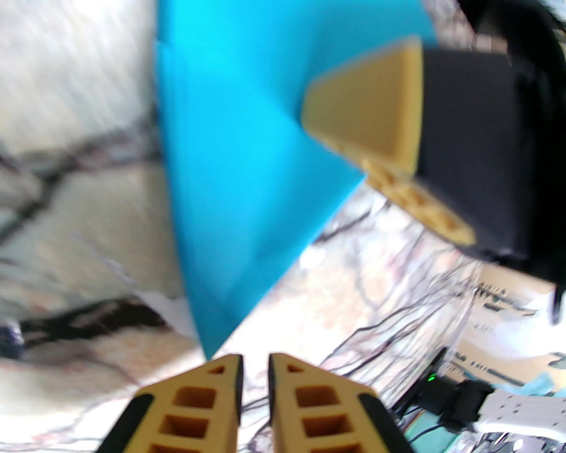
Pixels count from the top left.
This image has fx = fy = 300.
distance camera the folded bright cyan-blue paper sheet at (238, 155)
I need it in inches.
3.4 inches

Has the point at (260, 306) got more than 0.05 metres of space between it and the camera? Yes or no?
Yes

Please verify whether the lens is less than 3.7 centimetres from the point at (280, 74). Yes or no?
No

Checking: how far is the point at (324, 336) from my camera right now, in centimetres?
14.3 centimetres

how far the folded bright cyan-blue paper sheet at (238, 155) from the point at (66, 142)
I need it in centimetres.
5.0 centimetres

